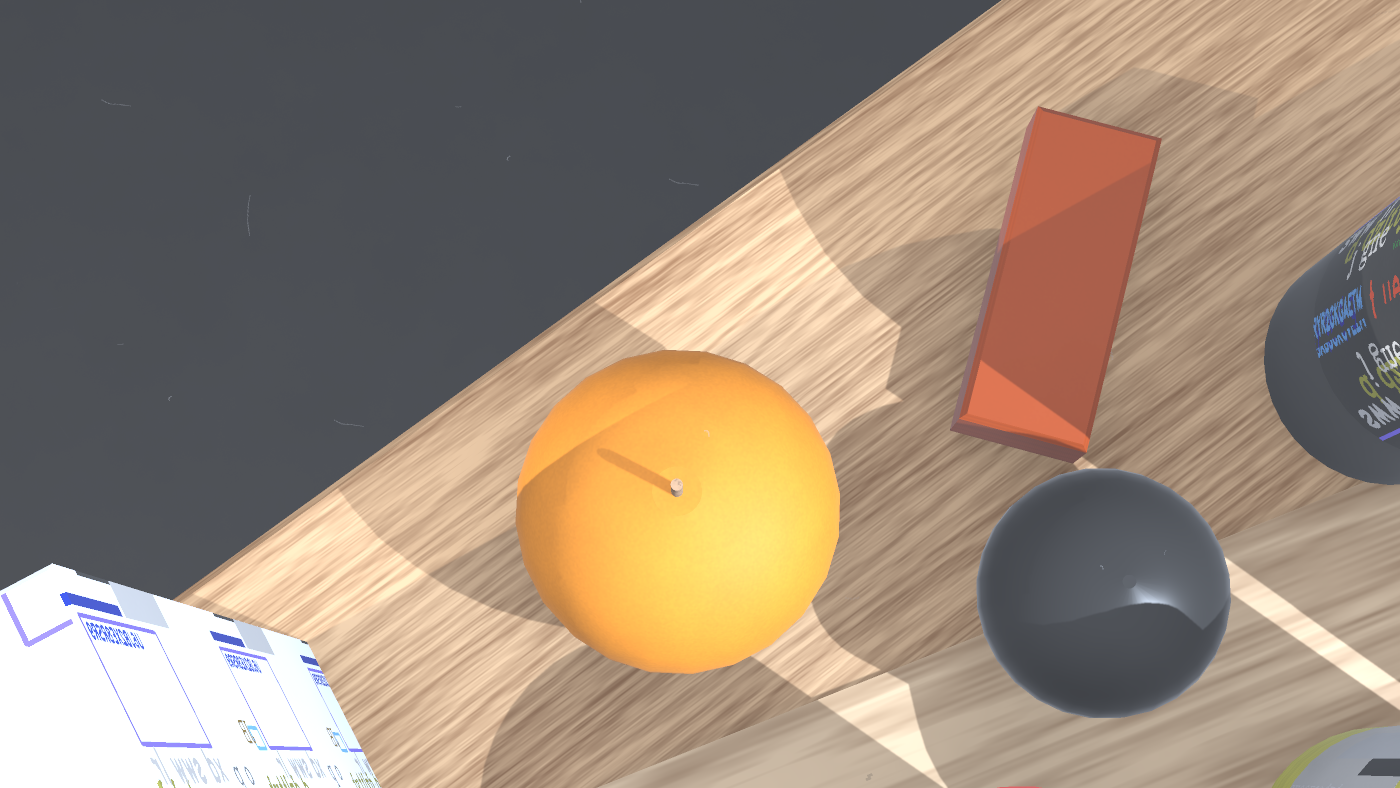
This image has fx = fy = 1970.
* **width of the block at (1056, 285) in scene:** 3 centimeters.
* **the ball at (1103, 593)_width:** 5 centimeters.
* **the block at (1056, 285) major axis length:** 8 centimeters.
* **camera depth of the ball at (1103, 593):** 42 centimeters.
